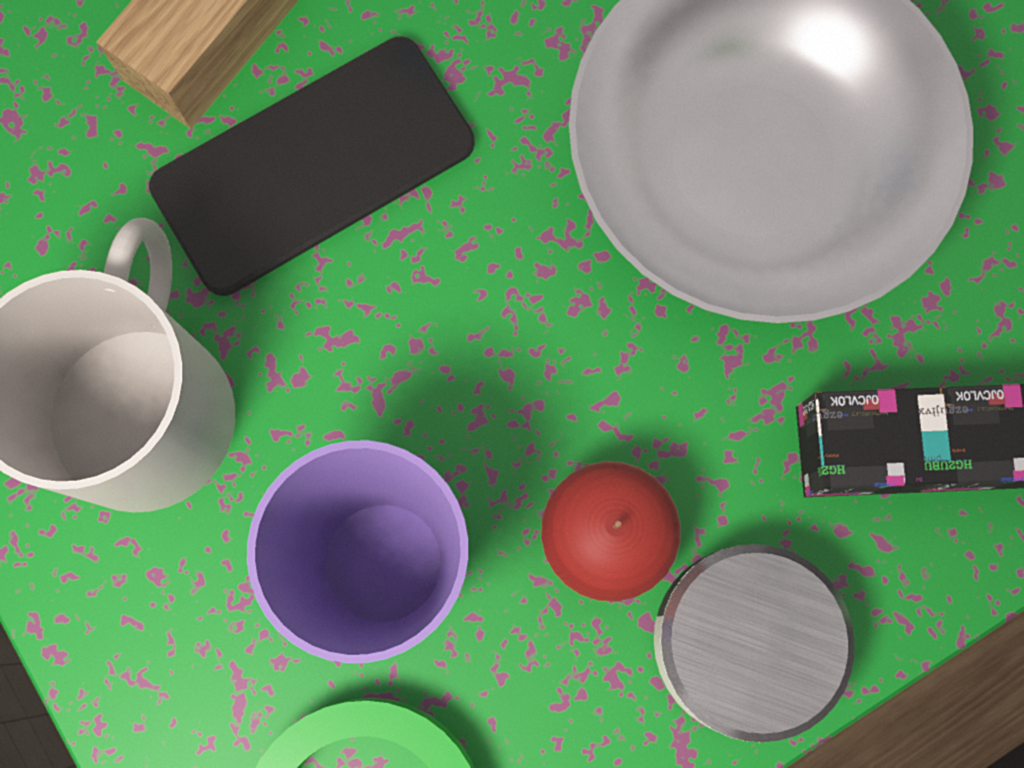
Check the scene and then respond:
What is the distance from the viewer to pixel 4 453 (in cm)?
50.0

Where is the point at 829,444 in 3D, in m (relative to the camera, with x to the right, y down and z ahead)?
(0.141, 0.027, 0.545)

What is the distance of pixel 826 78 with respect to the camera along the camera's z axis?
24.13 inches

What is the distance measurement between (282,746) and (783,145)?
0.372 metres

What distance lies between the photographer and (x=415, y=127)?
60.6 centimetres

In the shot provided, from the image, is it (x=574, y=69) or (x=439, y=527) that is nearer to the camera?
(x=439, y=527)

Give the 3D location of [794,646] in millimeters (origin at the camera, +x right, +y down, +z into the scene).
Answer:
(123, 114, 532)

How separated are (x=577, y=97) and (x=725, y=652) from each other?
0.856 feet

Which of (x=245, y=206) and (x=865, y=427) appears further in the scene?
(x=245, y=206)

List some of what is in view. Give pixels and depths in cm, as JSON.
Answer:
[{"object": "bowl", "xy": [772, 148], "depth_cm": 61.0}, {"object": "phone", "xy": [311, 165], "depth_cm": 60.2}]

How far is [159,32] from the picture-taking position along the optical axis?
0.579m

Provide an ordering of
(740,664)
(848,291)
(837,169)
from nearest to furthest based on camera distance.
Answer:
1. (740,664)
2. (848,291)
3. (837,169)

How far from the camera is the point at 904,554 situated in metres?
0.575

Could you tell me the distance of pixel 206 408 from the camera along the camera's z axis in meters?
0.531

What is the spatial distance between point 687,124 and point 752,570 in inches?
8.86

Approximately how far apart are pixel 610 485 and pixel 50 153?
0.327 meters

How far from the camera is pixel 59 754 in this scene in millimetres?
1171

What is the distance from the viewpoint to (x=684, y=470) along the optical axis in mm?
582
